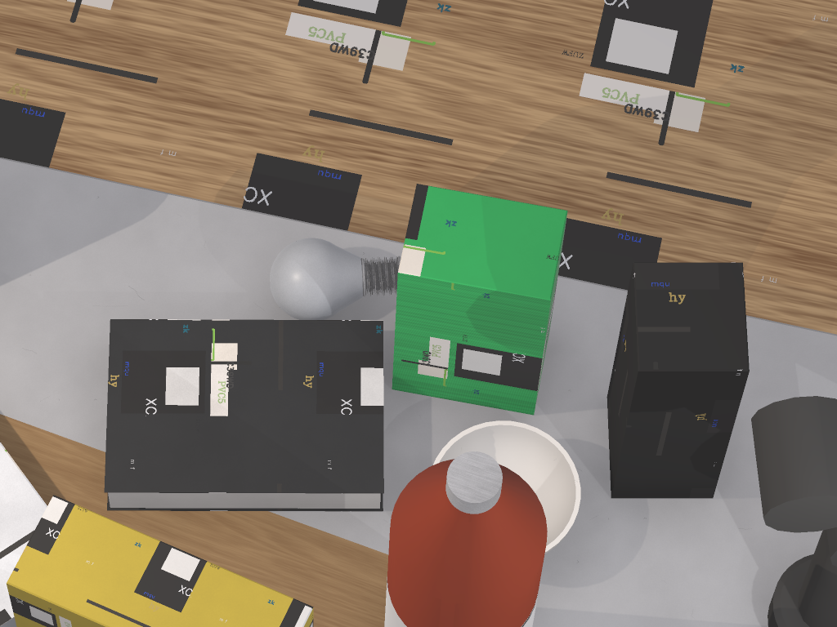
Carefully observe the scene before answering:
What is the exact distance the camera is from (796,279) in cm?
293.4

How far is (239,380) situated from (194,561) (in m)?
0.253

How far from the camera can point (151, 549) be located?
1.890 m

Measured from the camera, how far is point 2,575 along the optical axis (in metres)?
2.056

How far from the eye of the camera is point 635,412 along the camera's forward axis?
2002 millimetres

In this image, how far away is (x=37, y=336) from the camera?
2.164 meters

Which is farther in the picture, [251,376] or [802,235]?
[802,235]

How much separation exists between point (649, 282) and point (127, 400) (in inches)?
14.09

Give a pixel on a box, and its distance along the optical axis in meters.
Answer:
[476, 298], 2.010 meters

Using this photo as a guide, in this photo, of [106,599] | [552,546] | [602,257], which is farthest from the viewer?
[602,257]

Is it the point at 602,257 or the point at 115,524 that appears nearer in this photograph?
the point at 115,524

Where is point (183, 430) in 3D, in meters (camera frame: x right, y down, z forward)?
(-0.148, 0.074, 2.105)

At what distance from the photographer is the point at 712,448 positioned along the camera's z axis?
6.739 feet

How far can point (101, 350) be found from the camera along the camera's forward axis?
216.1 centimetres

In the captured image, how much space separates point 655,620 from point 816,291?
34.85 inches

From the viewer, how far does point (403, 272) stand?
1998 mm

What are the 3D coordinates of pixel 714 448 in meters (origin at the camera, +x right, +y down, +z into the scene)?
(0.182, 0.083, 2.054)

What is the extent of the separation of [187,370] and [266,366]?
0.165ft
